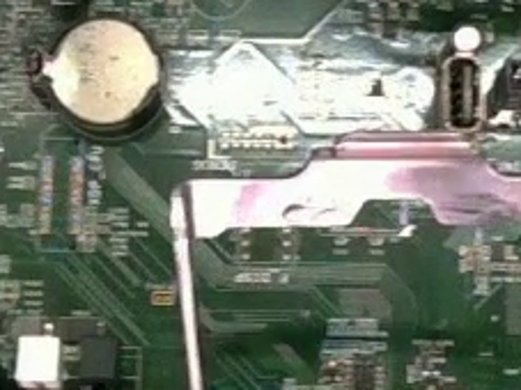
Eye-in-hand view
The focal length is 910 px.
Operator: Hey, can you tell me if the coin battery is wider than 0.008 meters?
Robot: Yes
Operator: In which direction, left or right, would the coin battery need to slide to be horizontally centred in this wrist-camera image?
Robot: Right
